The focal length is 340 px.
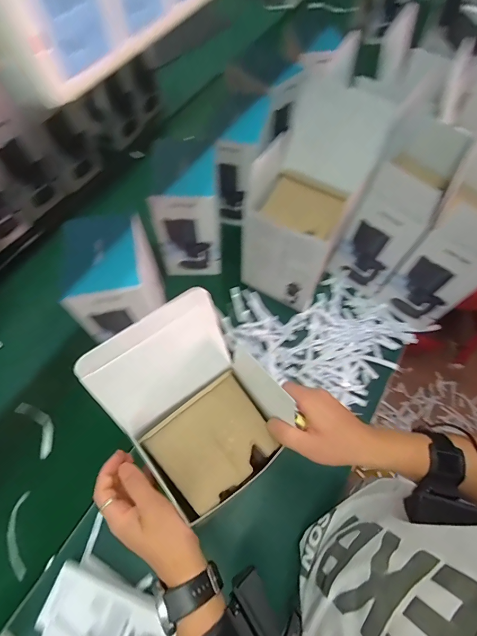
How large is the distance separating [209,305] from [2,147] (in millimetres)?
626

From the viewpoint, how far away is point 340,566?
374 millimetres

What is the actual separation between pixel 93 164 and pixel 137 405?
0.791 meters

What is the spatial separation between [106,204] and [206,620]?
3.722ft

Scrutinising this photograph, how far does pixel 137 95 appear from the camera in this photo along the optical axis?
90.6 cm

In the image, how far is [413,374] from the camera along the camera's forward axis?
4.750ft

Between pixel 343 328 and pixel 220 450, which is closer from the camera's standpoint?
pixel 220 450

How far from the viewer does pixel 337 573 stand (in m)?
0.372

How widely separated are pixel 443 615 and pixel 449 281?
0.478 meters

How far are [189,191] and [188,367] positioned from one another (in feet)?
1.850

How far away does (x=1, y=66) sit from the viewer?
0.482ft

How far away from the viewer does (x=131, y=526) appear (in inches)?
13.17

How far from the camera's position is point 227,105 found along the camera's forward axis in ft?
2.760

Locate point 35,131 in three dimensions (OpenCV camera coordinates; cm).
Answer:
(-43.3, -39.8, 72.1)

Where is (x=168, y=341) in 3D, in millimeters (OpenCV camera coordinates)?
(-76, 25, 365)

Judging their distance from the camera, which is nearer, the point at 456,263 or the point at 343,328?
the point at 456,263

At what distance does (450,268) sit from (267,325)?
34.1 centimetres

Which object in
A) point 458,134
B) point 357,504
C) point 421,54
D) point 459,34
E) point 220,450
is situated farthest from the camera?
point 459,34

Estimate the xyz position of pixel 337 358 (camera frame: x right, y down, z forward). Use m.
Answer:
(0.201, 0.082, 0.685)

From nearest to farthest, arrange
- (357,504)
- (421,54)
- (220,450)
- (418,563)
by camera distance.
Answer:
(418,563) → (220,450) → (357,504) → (421,54)

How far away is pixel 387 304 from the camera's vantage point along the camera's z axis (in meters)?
0.714

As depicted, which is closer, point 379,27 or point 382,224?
point 382,224

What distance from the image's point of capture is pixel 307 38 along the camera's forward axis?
1362 millimetres
